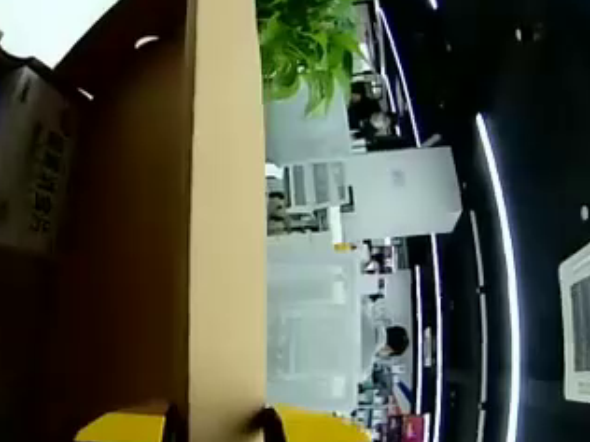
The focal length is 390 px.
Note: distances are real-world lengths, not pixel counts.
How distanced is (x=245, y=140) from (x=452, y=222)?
5770mm

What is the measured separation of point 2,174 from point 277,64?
505 millimetres

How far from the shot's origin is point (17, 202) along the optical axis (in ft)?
0.60

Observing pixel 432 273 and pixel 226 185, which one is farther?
pixel 432 273

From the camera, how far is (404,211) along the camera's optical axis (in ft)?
18.20

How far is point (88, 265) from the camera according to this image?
20.0 cm

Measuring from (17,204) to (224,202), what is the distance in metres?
0.15

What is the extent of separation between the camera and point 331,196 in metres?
3.31

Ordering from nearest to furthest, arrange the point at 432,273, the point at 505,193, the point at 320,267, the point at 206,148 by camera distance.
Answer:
the point at 206,148 < the point at 320,267 < the point at 505,193 < the point at 432,273

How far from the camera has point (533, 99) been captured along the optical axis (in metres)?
3.04

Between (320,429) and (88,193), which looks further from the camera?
(88,193)

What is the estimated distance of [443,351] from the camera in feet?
17.09

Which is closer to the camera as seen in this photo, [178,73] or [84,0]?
[178,73]

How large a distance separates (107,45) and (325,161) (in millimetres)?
1639

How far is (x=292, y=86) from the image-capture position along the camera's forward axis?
0.65 meters

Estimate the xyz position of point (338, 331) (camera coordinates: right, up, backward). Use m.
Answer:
(0.127, -0.297, -1.050)

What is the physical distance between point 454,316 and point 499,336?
3.935 feet

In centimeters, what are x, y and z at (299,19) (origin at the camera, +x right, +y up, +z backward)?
(2.0, 30.9, -55.4)

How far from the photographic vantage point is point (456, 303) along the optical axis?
17.188 ft

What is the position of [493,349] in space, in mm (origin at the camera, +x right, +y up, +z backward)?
(2467, -1477, -4148)

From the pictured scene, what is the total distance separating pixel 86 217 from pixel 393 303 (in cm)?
567.1

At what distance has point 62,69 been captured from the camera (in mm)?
223

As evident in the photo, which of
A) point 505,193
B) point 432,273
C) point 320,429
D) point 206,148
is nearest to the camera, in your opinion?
point 320,429
